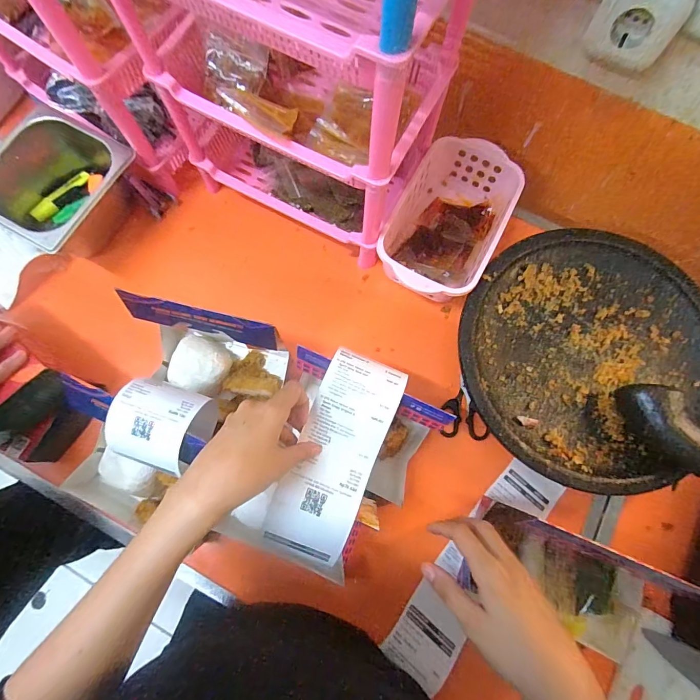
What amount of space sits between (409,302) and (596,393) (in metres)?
0.282

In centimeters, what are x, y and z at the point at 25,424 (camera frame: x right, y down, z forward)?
(-37.8, 8.6, 45.8)

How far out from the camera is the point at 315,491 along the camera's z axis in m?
0.368

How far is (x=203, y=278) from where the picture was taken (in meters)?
0.630

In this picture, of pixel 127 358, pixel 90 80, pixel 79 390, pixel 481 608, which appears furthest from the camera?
pixel 127 358

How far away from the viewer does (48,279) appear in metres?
0.569

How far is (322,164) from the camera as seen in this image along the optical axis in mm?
422

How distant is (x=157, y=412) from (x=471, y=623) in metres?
0.328

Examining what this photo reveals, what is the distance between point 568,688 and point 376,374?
270 millimetres

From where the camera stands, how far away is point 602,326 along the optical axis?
1.814ft

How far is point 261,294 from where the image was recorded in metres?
0.624

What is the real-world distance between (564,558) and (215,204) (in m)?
0.677

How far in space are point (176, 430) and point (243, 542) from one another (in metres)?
0.216

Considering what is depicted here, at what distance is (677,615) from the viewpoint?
0.479 metres

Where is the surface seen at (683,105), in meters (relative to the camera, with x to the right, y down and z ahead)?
(0.423, -0.310, 0.498)

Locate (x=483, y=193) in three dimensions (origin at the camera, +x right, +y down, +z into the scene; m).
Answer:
(0.214, -0.250, 0.629)

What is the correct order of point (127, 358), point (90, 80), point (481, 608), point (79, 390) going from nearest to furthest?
point (481, 608)
point (90, 80)
point (79, 390)
point (127, 358)

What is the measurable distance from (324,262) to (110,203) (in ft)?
1.052

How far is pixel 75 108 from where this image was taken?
23.32 inches

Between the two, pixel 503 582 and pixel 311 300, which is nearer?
pixel 503 582

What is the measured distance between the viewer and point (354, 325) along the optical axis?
23.35 inches

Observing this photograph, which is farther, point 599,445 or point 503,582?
point 599,445

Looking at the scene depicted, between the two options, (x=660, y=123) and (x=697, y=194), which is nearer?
(x=660, y=123)
